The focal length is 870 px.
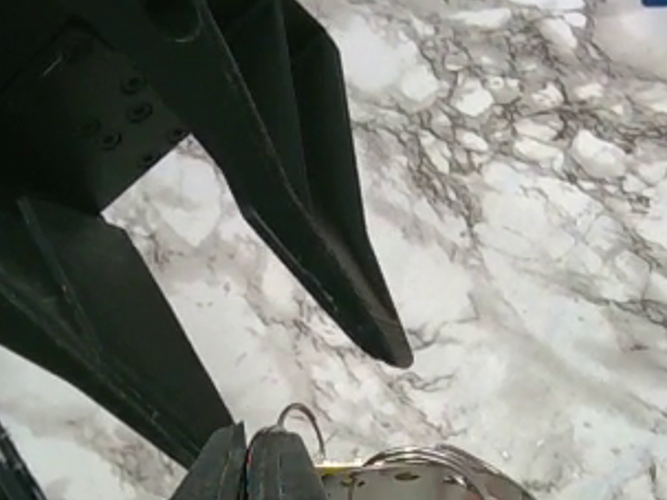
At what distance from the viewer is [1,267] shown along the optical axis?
0.516 ft

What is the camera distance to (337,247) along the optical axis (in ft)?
0.541

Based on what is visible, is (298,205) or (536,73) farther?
(536,73)

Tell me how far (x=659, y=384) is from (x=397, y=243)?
169mm

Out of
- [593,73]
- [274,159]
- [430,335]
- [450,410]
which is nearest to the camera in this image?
[274,159]

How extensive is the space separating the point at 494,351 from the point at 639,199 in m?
0.113

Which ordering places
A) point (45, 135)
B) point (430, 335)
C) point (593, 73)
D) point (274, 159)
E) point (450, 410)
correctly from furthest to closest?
1. point (593, 73)
2. point (430, 335)
3. point (450, 410)
4. point (45, 135)
5. point (274, 159)

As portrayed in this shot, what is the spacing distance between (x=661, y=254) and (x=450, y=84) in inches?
7.29

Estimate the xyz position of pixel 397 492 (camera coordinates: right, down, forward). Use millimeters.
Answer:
(12, 45, 158)

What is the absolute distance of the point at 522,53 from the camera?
56.0 centimetres

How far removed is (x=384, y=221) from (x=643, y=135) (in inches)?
5.97

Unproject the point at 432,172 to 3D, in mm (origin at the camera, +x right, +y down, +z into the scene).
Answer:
(59, -45, 533)

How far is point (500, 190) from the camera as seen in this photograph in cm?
50.7

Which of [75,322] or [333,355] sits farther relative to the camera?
[333,355]

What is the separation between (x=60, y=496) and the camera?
500mm

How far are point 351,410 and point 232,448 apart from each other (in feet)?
1.114

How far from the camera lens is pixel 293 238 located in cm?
15.8

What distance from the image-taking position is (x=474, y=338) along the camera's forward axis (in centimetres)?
46.0

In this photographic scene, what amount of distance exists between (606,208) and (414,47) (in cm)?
19.0

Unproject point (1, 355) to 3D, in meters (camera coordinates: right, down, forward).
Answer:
(-0.230, 0.073, 0.584)

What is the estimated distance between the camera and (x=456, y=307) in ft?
1.557

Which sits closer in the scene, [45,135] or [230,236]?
[45,135]

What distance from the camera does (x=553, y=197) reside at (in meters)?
0.492
